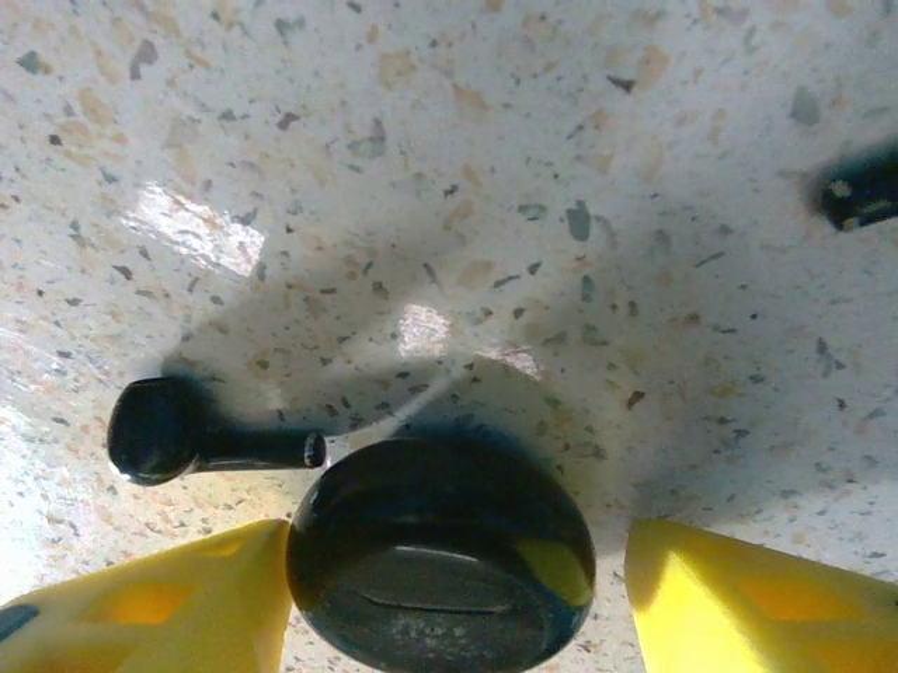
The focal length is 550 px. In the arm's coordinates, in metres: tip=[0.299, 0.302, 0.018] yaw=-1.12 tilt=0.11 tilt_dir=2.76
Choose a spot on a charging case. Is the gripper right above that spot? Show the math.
Charging case: at (437, 561)
Where the gripper would land: (459, 546)
Offset right in the image: about -0.002 m
Offset up in the image: about 0.015 m, after correcting for the viewing angle (in raw pixels, the point is below the landing spot)
Image right, in the arm's axes = (cos(yaw), sin(yaw)) = (cos(-1.12), sin(-1.12)) = (0.436, -0.900)
Image up, in the arm's axes = (-sin(yaw), cos(yaw)) = (0.900, 0.436)
Move = offset right * image right + offset up * image up = -0.002 * (0.436, -0.900) + 0.015 * (0.900, 0.436) = (0.013, 0.008) m
Target = tip + move = (0.299, 0.302) + (0.013, 0.008) = (0.312, 0.310) m
Distance to move = sqrt(0.013^2 + 0.008^2) = 0.015 m
Lined up (within 0.02 m)? 0.015 < 0.02, so yes
